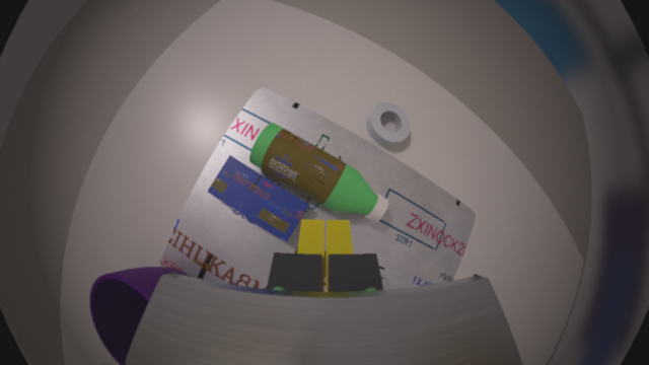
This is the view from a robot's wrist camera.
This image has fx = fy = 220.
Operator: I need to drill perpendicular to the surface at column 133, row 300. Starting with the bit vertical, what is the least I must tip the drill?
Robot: 80 deg
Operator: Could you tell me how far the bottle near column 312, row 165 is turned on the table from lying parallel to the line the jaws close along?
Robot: 28 deg
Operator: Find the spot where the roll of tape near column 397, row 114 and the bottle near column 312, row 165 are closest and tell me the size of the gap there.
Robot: 6 centimeters
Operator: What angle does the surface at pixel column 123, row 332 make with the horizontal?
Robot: 86 deg
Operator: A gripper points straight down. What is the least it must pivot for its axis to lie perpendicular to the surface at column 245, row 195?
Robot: 0 deg
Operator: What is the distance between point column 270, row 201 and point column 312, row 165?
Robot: 6 centimeters
